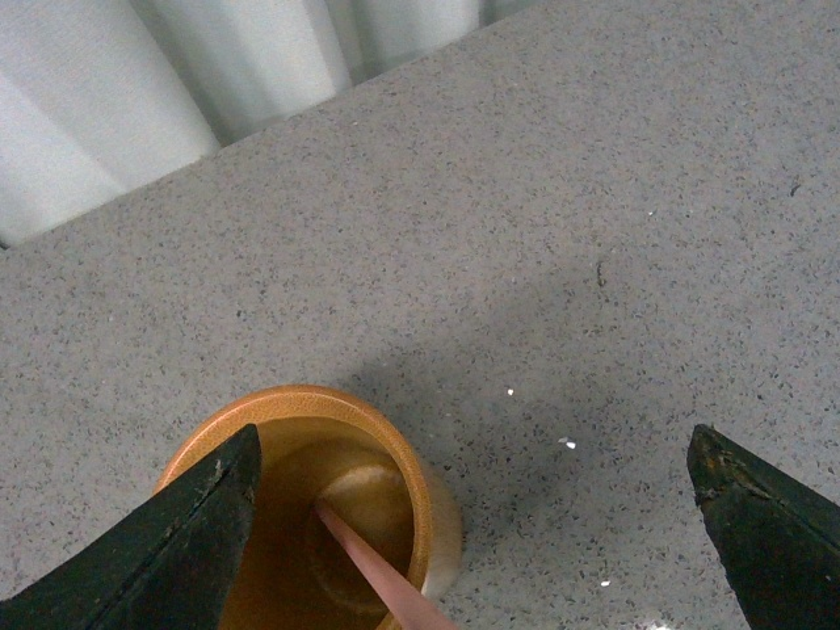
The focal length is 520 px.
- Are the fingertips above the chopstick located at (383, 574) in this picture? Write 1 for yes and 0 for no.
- 1
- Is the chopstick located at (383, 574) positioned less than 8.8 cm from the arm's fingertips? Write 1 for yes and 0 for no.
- 1
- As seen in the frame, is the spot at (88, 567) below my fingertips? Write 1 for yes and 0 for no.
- 1
